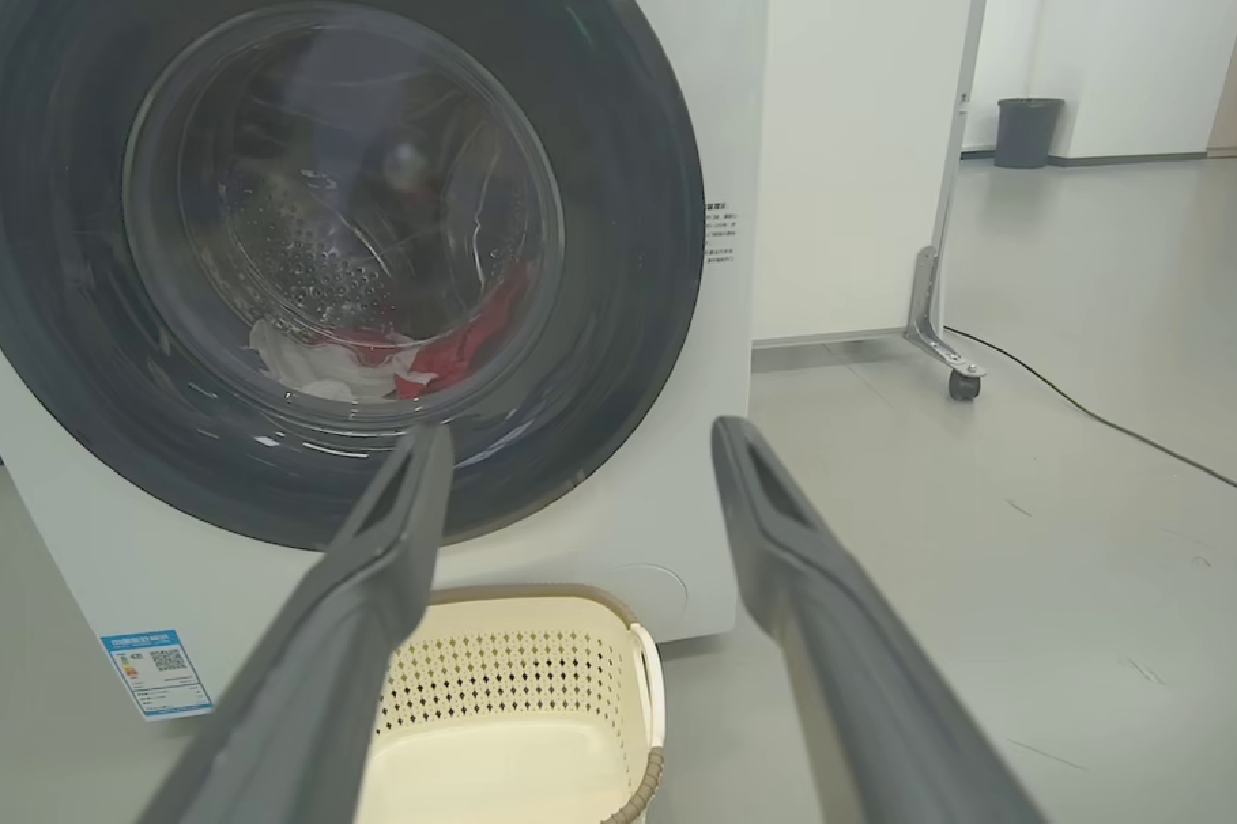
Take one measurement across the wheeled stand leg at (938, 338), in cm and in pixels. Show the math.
Actual size ~ 24.7 cm
Edges: (914, 275), (963, 400)
Size in pixels = sqrt((963 - 914)**2 + (400 - 275)**2) = 134 px
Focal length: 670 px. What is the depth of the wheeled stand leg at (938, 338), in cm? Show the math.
Distance = focal length * actual size / size in pixels = 670 * 24.7 / 134 = 123.5 cm
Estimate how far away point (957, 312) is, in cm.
151.6
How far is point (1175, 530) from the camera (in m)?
0.83
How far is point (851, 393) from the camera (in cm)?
120.3
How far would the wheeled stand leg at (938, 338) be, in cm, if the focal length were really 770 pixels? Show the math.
Distance = focal length * actual size / size in pixels = 770 * 24.7 / 134 = 141.9 cm
